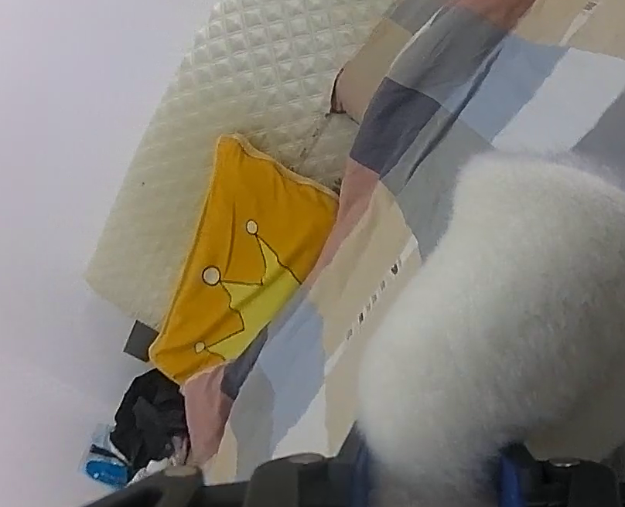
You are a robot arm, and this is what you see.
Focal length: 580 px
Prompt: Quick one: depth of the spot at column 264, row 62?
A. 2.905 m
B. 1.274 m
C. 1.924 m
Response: B

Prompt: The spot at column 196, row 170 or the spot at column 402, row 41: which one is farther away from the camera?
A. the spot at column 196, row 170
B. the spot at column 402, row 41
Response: A

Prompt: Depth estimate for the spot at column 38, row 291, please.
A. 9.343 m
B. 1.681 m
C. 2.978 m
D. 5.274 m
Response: B

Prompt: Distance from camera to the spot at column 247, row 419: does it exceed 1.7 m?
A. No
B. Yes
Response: A

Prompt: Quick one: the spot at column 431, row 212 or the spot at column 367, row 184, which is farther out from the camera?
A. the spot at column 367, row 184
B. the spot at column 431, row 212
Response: A

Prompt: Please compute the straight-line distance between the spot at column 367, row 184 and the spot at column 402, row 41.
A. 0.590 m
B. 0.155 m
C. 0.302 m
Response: C

